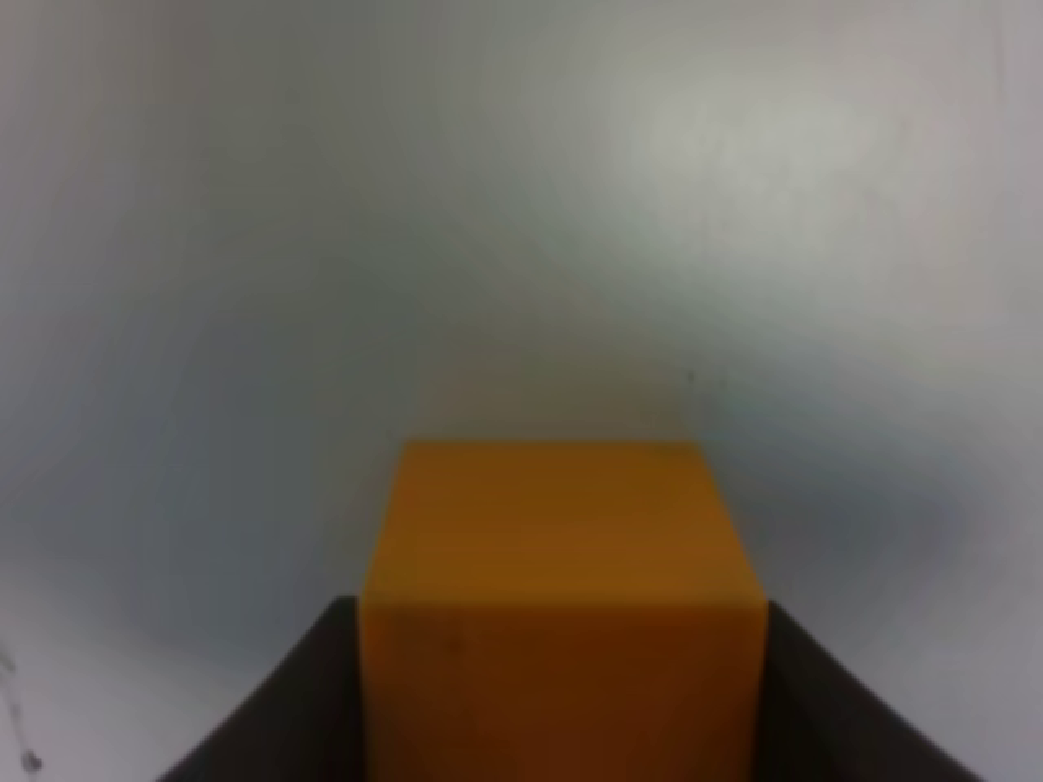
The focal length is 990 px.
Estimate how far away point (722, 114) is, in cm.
12.6
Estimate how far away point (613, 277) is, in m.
0.134
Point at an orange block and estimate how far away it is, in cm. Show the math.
Location: (494, 623)
Edge pixels: (360, 612), (766, 612)
Size in the image = 766 − 360 = 406 px
True size ≈ 4.2 cm
Distance = focal length × true size ÷ size in the image = 990 × 4.2 ÷ 406 = 10.2 cm
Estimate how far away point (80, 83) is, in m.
0.124
